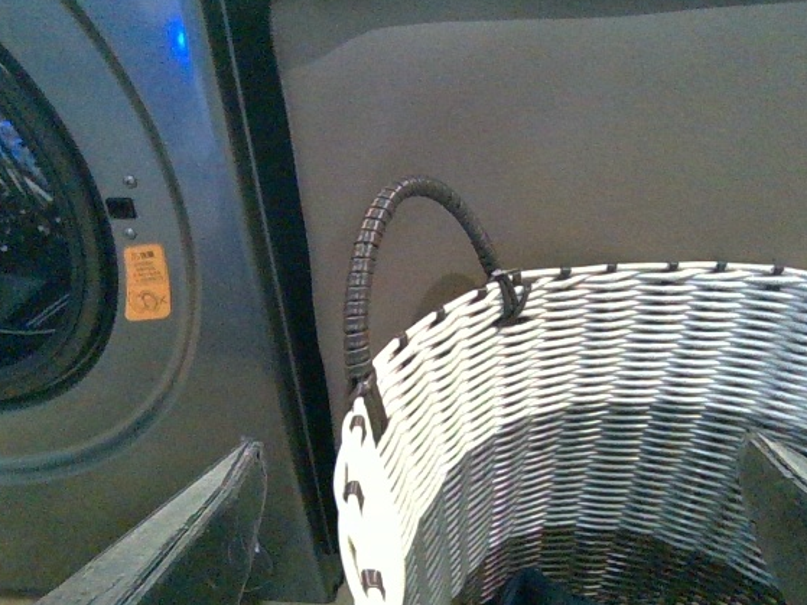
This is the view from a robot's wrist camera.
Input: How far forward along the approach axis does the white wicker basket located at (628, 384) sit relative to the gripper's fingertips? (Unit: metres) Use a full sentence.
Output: Depth-wise, along the approach, the white wicker basket located at (628, 384) lies in front of the fingers by 0.243 metres.
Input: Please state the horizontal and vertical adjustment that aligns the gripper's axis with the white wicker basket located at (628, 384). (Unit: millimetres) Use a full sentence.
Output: In the gripper's frame, pointing the fingers straight at the white wicker basket located at (628, 384) calls for a shift of 120 millimetres right and 165 millimetres down.
